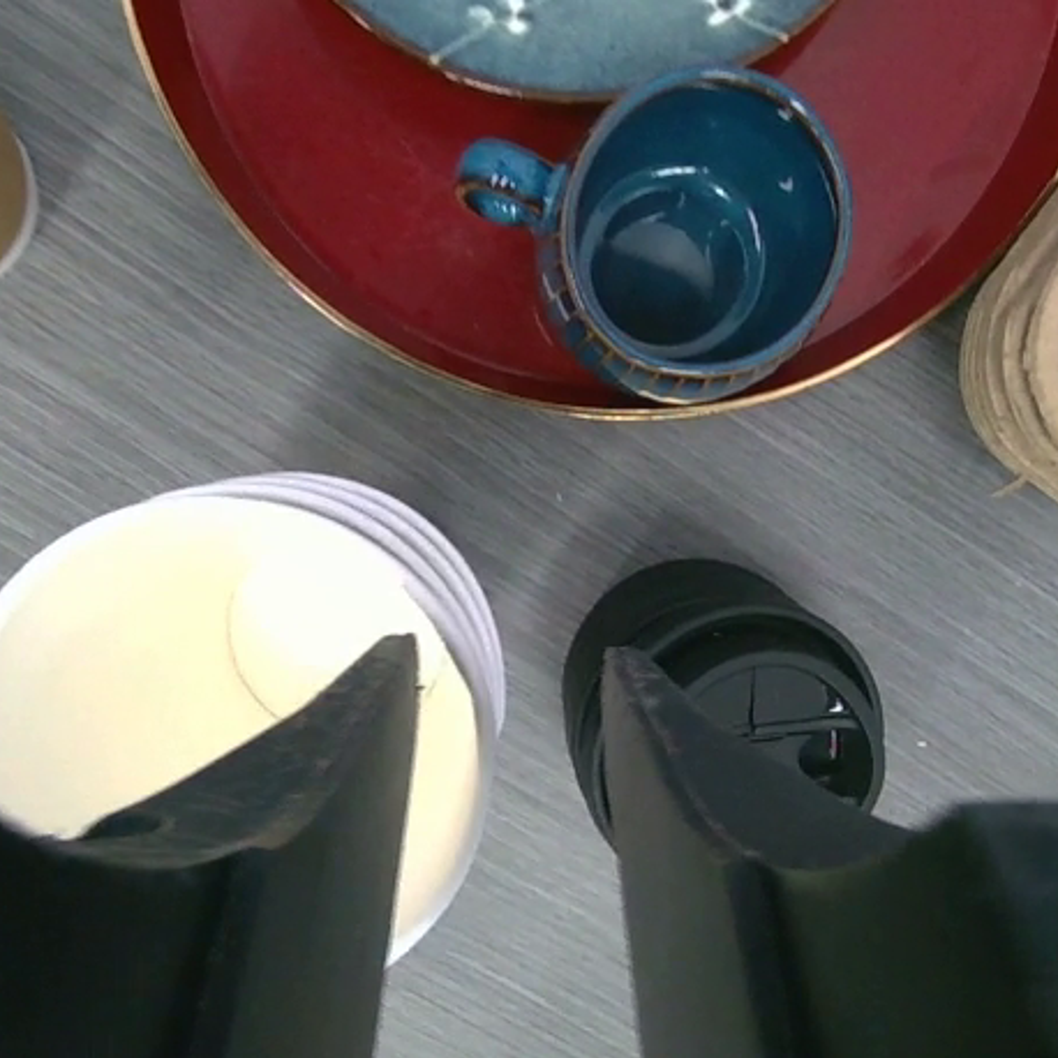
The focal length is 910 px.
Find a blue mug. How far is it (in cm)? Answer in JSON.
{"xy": [696, 225], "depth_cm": 28.4}
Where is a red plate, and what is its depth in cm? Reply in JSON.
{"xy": [959, 105], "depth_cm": 28.7}
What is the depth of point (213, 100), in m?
0.28
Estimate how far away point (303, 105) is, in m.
0.28
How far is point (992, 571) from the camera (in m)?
0.31
